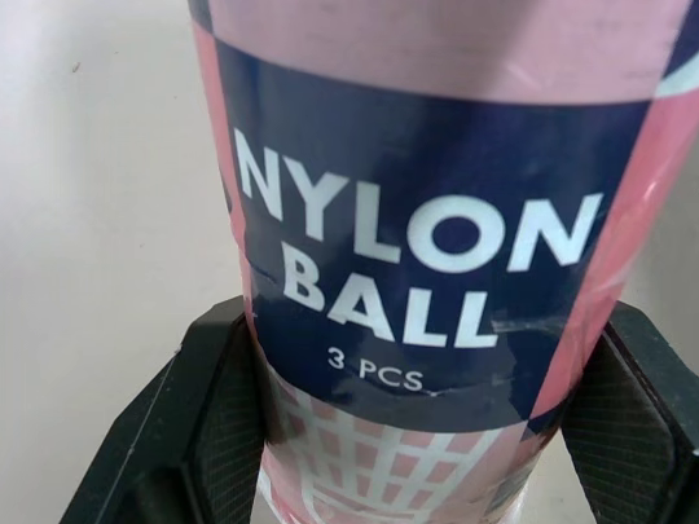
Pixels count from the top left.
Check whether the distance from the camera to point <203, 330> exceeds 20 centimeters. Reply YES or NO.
NO

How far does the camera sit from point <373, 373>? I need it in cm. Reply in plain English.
It's 6.0 centimeters away.

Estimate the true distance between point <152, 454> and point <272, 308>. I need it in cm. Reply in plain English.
Roughly 2.2 centimeters in a straight line.

